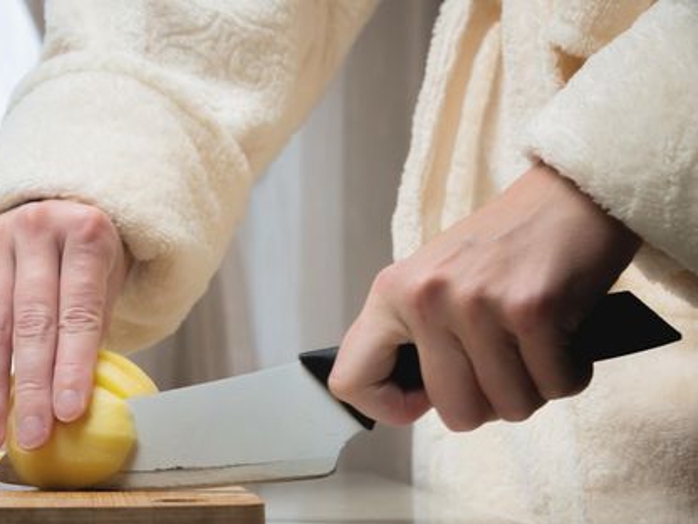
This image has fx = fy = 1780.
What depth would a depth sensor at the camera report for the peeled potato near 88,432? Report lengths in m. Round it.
That's 0.81m.
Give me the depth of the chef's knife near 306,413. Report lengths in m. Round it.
Looks like 0.77m.
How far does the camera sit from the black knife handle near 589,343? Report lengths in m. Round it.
About 0.65m from the camera.
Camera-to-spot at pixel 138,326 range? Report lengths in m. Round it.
The spot at pixel 138,326 sits about 0.96m away.
